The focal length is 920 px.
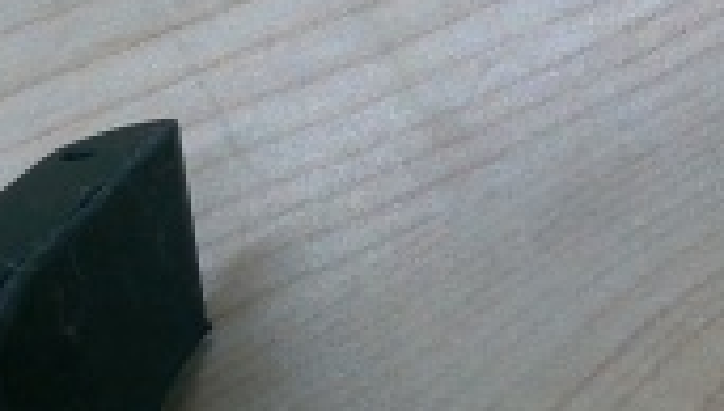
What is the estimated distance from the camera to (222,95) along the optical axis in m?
0.114

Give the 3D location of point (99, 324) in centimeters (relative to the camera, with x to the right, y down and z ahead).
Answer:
(-2.0, 0.9, 7.5)

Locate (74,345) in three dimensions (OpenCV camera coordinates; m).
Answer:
(-0.020, 0.010, 0.071)

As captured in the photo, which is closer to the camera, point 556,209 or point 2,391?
point 2,391

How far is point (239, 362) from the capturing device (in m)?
0.101

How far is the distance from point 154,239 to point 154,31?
43 millimetres

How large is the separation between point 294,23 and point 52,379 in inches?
2.39

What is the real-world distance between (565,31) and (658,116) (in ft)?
0.052

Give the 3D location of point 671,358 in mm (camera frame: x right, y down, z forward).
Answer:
(33, 16, 94)

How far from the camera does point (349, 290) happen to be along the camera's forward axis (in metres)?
0.102

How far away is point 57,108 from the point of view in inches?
4.56

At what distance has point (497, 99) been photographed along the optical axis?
10.9 cm

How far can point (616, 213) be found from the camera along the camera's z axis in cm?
10.1

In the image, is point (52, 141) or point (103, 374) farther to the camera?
point (52, 141)

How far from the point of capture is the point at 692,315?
0.096 m

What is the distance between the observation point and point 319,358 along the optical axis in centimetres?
10.0

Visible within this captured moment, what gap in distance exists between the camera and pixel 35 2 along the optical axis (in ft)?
0.402

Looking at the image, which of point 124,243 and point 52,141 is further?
point 52,141

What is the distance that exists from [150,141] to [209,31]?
3.7 centimetres

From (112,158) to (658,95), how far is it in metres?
0.062
